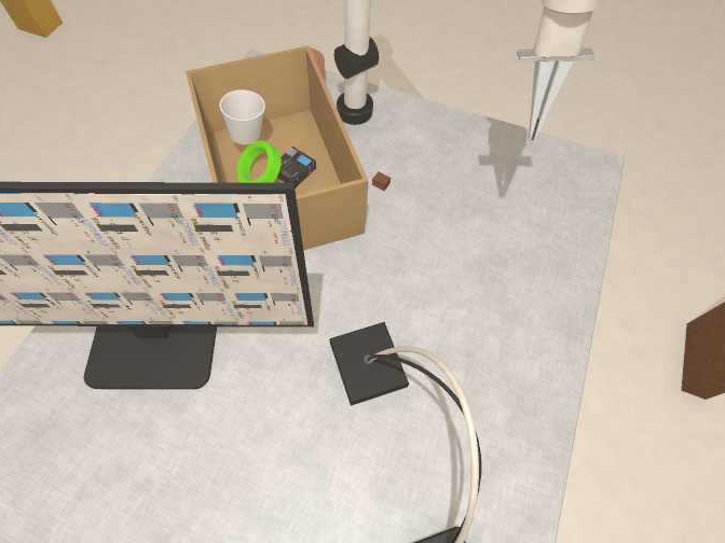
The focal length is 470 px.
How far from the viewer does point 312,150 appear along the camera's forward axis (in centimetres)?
107.8

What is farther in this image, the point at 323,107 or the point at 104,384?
the point at 323,107

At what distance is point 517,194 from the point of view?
3.419ft

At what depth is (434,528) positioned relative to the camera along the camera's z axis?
0.732m

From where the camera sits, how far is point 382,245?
969 mm

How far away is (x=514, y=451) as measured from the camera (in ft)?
2.592

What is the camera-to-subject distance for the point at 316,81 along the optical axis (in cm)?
97.8

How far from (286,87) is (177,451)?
0.778m

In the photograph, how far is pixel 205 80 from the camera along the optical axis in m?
0.971

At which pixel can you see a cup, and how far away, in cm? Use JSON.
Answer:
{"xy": [243, 110], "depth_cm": 100.4}

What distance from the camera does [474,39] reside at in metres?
2.604

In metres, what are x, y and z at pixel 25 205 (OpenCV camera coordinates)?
(-0.345, -0.068, 0.471)

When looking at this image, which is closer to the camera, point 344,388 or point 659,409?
point 344,388

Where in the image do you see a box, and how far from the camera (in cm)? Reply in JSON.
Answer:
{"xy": [296, 166], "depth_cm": 101.9}

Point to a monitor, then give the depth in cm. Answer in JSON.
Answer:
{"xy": [96, 264], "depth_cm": 58.2}

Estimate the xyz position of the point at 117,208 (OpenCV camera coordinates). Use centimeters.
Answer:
(-25.4, -6.5, 47.9)

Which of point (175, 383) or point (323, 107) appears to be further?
point (323, 107)

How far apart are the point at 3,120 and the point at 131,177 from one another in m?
0.772

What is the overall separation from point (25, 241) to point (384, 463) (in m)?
0.599

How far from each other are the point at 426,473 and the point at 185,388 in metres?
0.429
